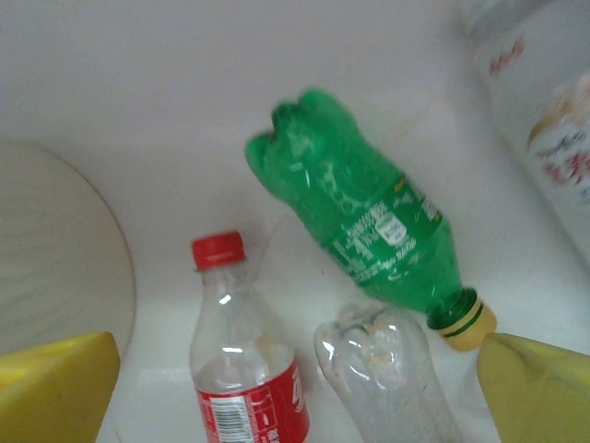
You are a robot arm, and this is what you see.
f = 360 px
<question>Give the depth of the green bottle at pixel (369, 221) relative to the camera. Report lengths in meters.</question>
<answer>0.174 m</answer>
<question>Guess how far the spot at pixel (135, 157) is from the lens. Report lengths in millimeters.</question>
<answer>250 mm</answer>
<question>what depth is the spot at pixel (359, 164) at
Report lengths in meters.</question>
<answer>0.176 m</answer>
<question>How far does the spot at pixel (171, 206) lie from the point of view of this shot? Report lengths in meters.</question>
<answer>0.248 m</answer>
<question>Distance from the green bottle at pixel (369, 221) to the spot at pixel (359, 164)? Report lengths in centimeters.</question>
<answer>2.8 cm</answer>
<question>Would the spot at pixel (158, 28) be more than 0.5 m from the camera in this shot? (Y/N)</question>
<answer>N</answer>
